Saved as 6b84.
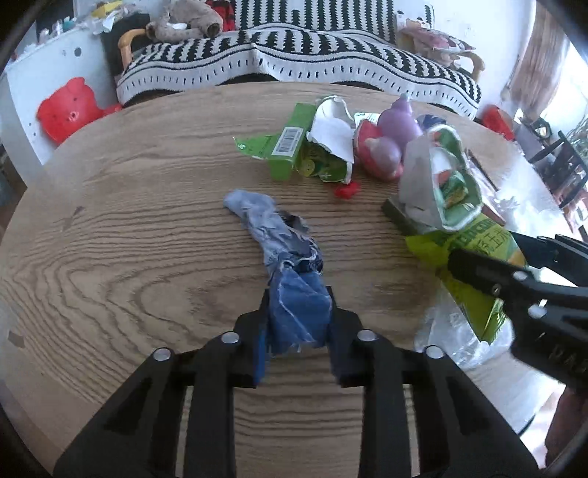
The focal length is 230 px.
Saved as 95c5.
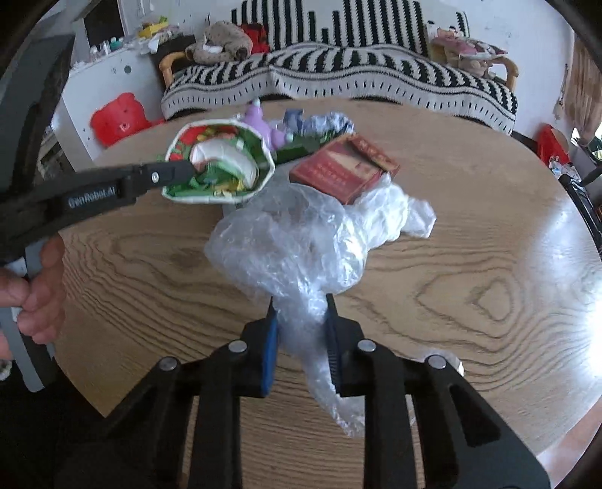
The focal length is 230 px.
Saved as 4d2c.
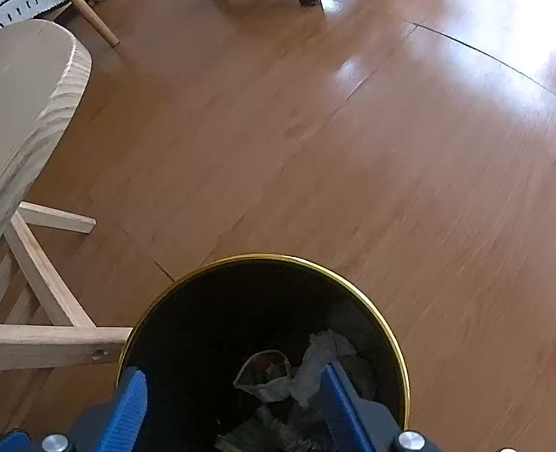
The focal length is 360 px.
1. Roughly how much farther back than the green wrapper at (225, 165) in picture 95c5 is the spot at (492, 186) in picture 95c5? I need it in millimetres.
It's 42 millimeters farther away.
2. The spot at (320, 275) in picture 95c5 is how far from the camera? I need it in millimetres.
About 100 millimeters.
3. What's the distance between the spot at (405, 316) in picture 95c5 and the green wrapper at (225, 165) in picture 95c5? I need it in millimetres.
Somewhere around 169 millimeters.
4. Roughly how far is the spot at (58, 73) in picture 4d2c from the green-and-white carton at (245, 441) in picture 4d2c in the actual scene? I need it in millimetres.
Somewhere around 422 millimeters.
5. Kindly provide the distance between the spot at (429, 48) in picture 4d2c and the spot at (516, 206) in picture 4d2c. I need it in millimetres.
About 409 millimeters.
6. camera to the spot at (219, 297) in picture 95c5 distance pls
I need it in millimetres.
Close to 159 millimeters.
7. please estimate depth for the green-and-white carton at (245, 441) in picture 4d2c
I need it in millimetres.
Estimated at 376 millimeters.
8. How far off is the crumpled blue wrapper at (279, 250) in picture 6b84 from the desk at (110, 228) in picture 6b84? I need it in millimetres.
Estimated: 161 millimeters.
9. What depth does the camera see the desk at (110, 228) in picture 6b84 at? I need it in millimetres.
Its depth is about 154 millimeters.
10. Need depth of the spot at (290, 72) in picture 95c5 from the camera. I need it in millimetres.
Roughly 684 millimeters.
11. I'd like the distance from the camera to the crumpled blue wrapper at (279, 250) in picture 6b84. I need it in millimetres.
Depth: 127 millimeters.
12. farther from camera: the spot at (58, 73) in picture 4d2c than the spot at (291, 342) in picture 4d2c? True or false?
false
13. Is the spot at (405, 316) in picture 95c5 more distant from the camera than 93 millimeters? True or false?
true
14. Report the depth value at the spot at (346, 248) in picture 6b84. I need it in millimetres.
155 millimeters, roughly.
